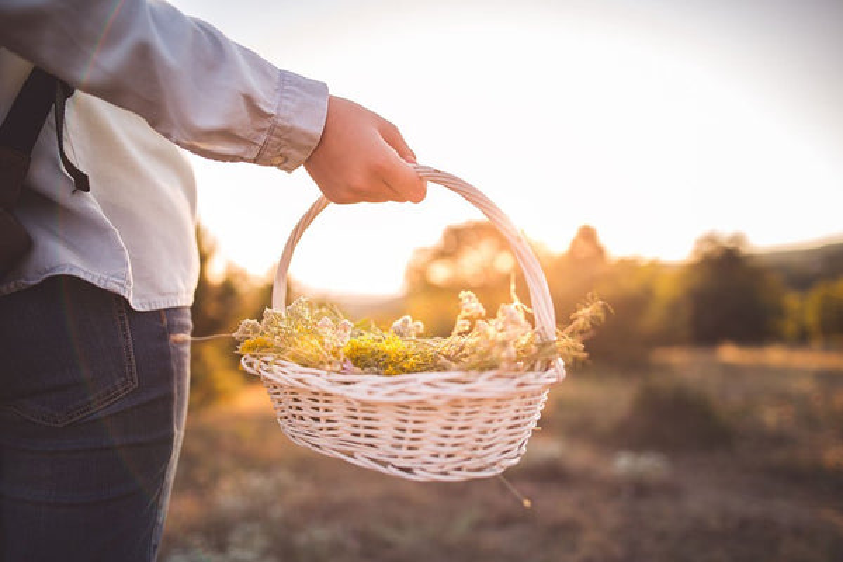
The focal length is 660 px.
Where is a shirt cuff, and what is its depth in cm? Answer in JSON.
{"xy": [295, 122], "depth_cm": 60.6}
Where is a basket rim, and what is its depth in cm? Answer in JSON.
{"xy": [403, 381], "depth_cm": 59.1}
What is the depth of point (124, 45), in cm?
54.0
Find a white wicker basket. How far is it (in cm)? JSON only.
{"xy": [419, 399], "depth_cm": 57.9}
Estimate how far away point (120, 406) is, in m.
0.632
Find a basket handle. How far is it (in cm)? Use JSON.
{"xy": [492, 215], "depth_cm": 69.5}
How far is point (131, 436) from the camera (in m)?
0.644
